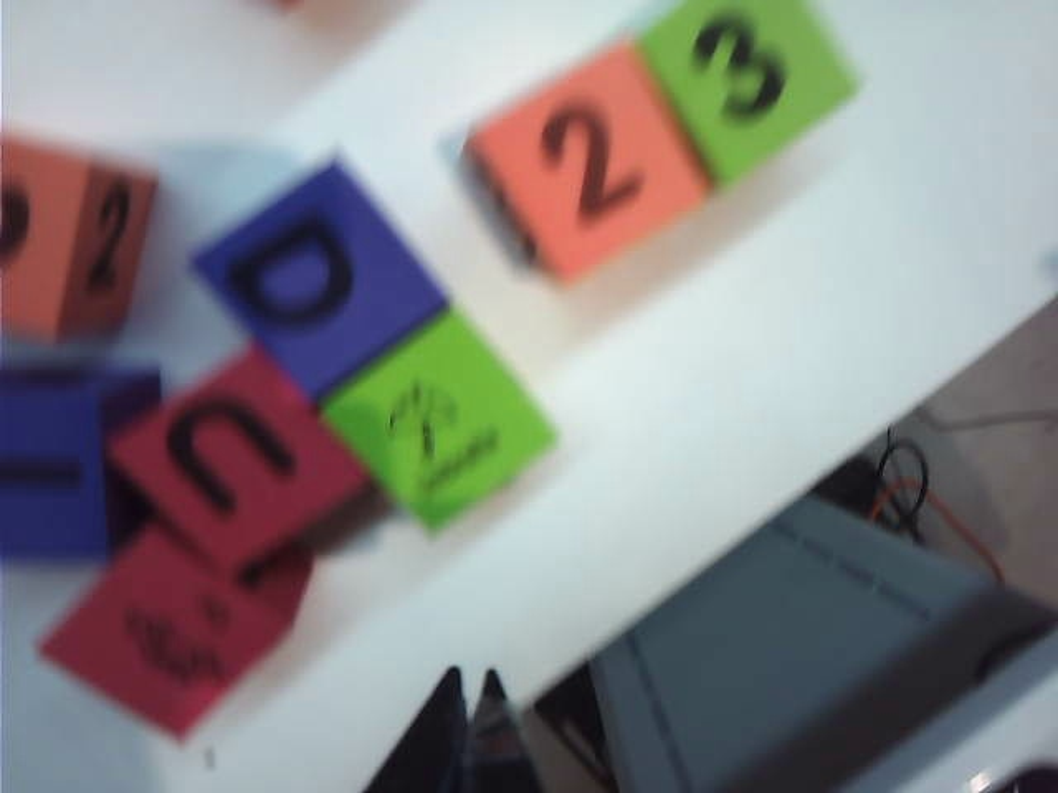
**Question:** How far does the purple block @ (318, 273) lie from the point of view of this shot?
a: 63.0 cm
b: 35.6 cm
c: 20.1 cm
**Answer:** c

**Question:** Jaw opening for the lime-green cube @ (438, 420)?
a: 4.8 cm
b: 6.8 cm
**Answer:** a

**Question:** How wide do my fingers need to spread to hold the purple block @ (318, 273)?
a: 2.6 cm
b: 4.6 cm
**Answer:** b

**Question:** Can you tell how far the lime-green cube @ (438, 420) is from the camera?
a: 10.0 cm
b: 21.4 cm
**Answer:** b

